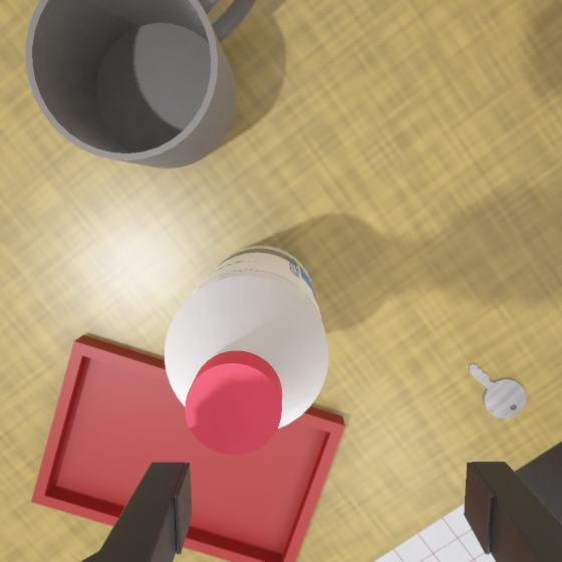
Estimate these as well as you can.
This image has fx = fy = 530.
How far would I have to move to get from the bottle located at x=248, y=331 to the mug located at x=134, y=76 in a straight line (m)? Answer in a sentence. From the bottle located at x=248, y=331 to the mug located at x=134, y=76 it is 0.198 m.
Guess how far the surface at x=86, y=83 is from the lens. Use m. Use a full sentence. The distance between the camera and the surface at x=86, y=83 comes out to 0.293 m.
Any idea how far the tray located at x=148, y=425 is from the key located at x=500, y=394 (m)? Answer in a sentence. A string stretched from the tray located at x=148, y=425 to the key located at x=500, y=394 would measure 0.229 m.
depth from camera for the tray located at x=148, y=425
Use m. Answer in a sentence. Looking through the camera, the tray located at x=148, y=425 is about 0.344 m away.
